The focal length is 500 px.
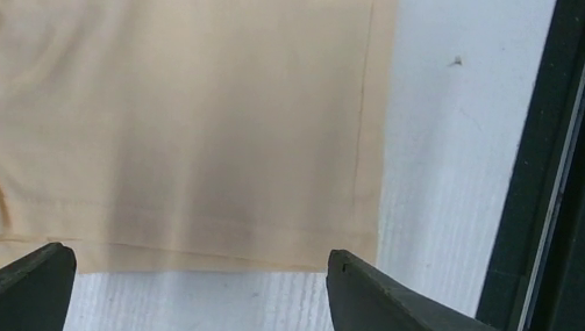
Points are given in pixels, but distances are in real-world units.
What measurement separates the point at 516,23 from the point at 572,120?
5.3cm

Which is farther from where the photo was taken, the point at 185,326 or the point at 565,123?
the point at 565,123

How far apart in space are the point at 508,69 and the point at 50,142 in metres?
0.209

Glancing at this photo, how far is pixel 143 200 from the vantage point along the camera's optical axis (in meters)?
0.219

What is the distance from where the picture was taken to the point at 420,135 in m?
0.240

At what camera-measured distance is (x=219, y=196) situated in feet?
0.739

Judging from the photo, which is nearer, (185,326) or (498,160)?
(185,326)

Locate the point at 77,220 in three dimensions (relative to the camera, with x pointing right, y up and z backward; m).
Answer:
(-0.097, -0.024, -0.214)

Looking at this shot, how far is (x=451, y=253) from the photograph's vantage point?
24.5cm

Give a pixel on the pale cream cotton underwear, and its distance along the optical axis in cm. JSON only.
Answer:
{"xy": [166, 91], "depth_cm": 22.0}

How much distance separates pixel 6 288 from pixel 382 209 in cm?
17.4

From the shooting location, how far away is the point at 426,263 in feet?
0.796

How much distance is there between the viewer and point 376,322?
4.12 inches

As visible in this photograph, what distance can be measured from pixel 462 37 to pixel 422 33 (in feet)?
0.059

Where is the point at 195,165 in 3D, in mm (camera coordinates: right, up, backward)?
(-44, 0, -223)

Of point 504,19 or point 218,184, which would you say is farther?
point 504,19

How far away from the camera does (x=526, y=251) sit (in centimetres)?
25.4

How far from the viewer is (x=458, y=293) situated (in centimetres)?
24.6
